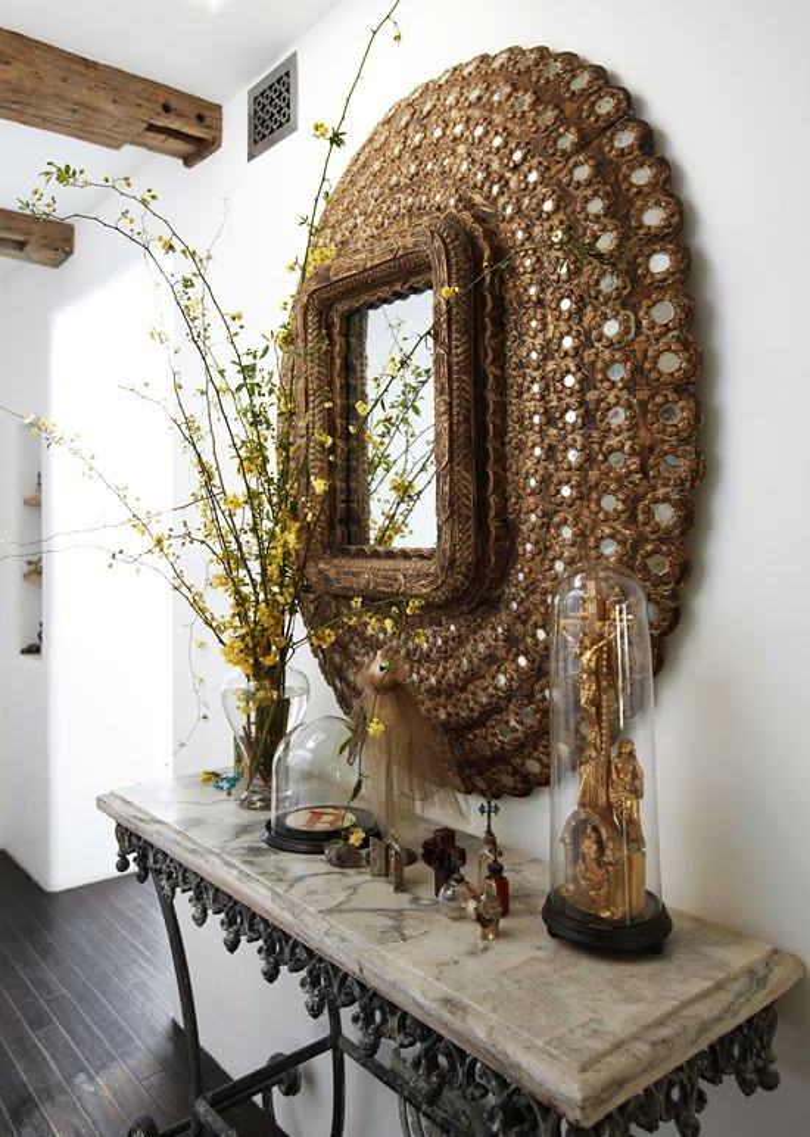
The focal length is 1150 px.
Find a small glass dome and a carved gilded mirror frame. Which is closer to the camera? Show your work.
Small glass dome: at (603, 765), depth ≈ 148.4 cm
Carved gilded mirror frame: at (533, 377), depth ≈ 177.2 cm
Depths: 148.4 < 177.2
Closer: small glass dome
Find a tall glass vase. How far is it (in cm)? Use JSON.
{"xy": [262, 725], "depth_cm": 210.7}
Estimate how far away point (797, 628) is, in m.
1.511
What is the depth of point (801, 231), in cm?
149.7
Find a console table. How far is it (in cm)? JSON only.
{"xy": [452, 988], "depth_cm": 139.7}
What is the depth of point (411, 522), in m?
2.006
